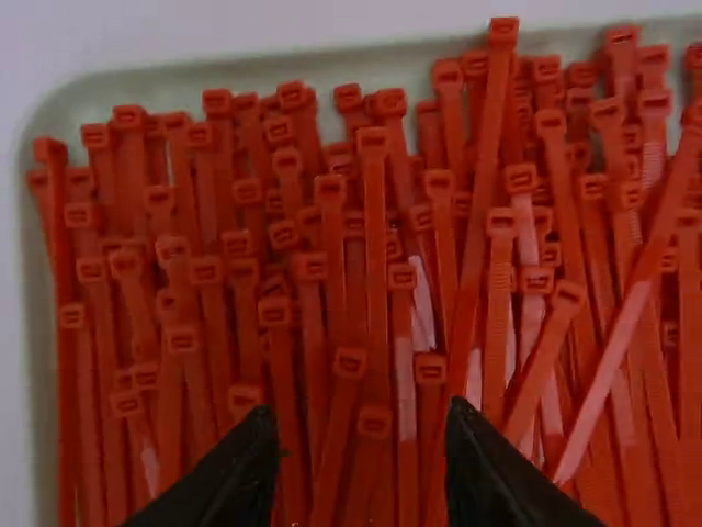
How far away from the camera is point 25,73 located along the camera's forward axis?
0.482 ft

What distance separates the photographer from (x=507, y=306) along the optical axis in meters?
0.12

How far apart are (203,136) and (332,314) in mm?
69

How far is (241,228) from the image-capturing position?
138 mm

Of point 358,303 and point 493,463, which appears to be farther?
point 358,303

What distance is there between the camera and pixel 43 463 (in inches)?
5.24

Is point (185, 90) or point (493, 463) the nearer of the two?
point (493, 463)

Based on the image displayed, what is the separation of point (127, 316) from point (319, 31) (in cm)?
11.6

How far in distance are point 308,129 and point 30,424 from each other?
12.9 centimetres

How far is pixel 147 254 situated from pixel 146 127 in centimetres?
4.4

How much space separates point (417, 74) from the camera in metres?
0.14

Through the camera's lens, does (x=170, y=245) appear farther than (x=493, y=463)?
Yes

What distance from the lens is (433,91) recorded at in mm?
141

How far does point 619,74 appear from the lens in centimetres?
13.7

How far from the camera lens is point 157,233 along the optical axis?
0.439 ft

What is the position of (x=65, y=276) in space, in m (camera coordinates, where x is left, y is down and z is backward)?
(0.093, 0.003, -0.134)

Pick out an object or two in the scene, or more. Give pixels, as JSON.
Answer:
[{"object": "ties", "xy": [373, 276]}]

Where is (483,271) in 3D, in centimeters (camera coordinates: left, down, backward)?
(-3.6, 0.1, -12.7)
